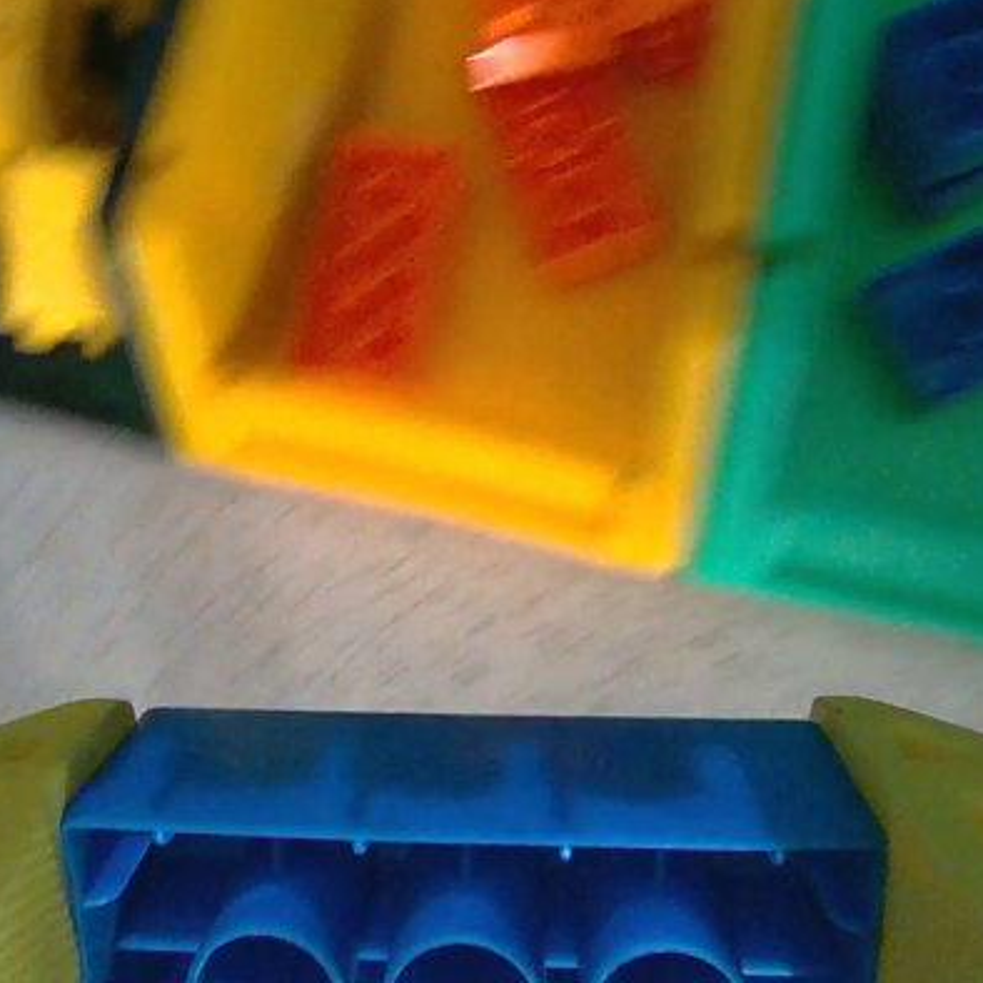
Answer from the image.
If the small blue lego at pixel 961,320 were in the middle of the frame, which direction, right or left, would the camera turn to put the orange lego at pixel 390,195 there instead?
left
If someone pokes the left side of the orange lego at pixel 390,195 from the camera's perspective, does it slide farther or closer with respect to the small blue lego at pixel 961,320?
closer
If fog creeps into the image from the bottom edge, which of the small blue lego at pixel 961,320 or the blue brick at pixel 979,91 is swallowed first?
the small blue lego
